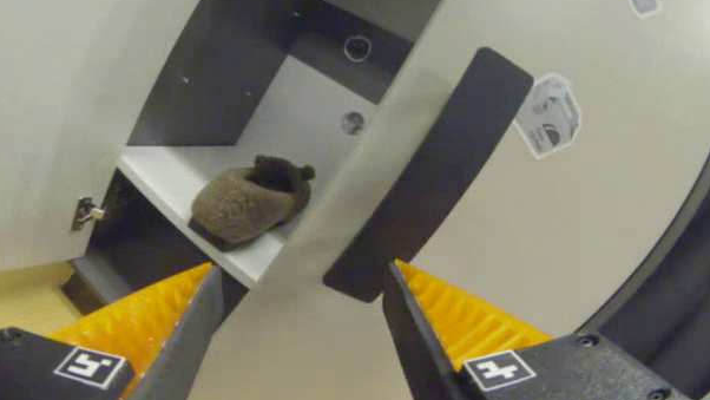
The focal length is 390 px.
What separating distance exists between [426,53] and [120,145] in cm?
35.3

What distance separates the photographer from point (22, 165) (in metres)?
0.26

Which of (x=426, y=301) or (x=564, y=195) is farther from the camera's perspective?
(x=564, y=195)

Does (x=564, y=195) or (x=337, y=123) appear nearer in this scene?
(x=564, y=195)

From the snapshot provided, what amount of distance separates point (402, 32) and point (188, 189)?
0.42 metres

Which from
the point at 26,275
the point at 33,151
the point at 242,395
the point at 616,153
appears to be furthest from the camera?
the point at 26,275

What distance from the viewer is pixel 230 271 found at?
0.35m

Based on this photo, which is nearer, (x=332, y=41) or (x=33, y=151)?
(x=33, y=151)

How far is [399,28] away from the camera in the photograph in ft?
1.76

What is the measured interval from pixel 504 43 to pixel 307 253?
0.20 metres

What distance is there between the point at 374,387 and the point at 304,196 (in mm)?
280

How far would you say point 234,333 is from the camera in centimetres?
30.6

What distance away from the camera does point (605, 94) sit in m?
0.20

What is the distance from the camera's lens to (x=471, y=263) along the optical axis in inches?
9.73

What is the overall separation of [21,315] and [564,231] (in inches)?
25.39

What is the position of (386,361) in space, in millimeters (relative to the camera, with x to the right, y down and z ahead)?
(30, 151, 283)

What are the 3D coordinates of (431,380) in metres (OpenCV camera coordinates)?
(0.023, 0.058, 0.094)

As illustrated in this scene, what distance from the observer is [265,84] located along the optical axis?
1.925 ft

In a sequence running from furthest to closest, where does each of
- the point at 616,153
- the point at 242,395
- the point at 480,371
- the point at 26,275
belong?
the point at 26,275, the point at 242,395, the point at 616,153, the point at 480,371

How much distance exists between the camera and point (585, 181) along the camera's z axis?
8.55 inches

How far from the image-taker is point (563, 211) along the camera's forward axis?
0.741 ft

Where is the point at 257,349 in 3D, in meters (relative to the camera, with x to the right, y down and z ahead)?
(-0.079, 0.155, 0.306)

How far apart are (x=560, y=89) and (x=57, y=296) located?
0.69 meters
